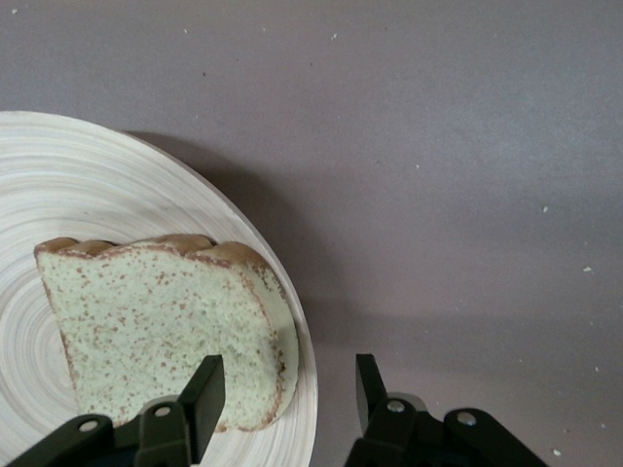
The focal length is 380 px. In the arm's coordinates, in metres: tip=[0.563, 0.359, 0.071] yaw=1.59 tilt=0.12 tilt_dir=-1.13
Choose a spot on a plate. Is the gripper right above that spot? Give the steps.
Plate: pixel (58, 186)
Going straight down, the gripper lands at: (297, 345)
Gap right in the picture ~ -0.133 m
Gap up in the picture ~ 0.080 m
Picture right, in the arm's axes = (cos(yaw), sin(yaw)) = (cos(1.59), sin(1.59)) = (-0.019, 1.000)
Picture up, in the arm's axes = (-sin(yaw), cos(yaw)) = (-1.000, -0.019)
Move = gap right * picture right + gap up * picture up = -0.133 * (-0.019, 1.000) + 0.080 * (-1.000, -0.019) = (-0.077, -0.135) m
New position = tip + move = (0.563, 0.359) + (-0.077, -0.135) = (0.486, 0.224) m
Length of the move = sqrt((-0.077)**2 + (-0.135)**2) = 0.155 m
Lined up (within 0.02 m)? 0.155 >= 0.02, so no
